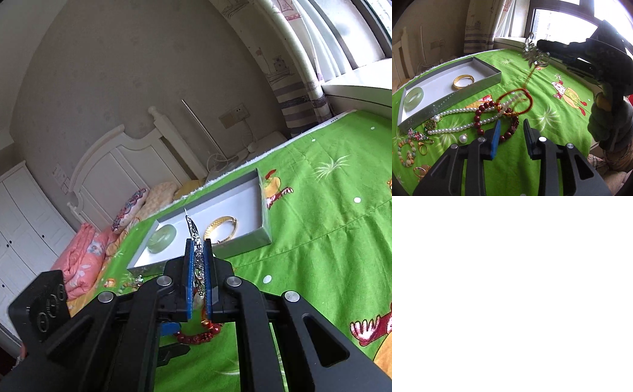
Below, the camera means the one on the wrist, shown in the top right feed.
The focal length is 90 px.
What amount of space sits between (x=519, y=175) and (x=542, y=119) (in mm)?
113

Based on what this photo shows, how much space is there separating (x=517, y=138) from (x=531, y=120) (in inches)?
1.78

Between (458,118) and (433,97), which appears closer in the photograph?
(458,118)

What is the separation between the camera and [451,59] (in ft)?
2.389

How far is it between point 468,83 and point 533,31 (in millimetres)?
914

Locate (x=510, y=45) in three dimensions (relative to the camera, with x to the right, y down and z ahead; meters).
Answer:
(-0.011, -0.357, 0.541)

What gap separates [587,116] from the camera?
19.0cm

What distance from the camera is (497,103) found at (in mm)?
178

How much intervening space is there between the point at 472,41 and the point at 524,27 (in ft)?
1.737

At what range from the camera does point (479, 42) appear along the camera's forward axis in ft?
2.225

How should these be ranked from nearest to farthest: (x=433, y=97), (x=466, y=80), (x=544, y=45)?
(x=544, y=45)
(x=433, y=97)
(x=466, y=80)

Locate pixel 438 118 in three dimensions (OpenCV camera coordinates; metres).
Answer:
(-0.137, 0.035, 0.130)

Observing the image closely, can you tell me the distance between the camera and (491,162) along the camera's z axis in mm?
106

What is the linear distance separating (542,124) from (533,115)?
1.03 inches

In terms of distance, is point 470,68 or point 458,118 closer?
point 458,118

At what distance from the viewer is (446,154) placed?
0.169ft

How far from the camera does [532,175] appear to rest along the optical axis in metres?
0.095

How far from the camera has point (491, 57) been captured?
1.249 feet

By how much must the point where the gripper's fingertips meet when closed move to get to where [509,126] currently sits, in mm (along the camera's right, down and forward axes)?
(-4, 12, 23)

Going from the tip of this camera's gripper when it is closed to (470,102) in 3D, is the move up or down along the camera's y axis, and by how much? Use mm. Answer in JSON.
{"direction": "up", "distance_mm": 27}

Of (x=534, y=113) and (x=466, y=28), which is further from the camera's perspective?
(x=466, y=28)

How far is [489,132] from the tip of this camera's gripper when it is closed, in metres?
0.047

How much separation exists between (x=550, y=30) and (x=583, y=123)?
89.1 centimetres

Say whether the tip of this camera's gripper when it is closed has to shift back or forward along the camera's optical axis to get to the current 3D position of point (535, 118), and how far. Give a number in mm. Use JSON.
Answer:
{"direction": "forward", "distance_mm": 43}

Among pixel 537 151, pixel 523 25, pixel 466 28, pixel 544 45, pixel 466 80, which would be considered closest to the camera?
pixel 537 151

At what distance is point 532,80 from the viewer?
0.907 feet

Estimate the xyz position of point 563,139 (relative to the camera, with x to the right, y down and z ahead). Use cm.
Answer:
(9.6, 7.4, 14.3)
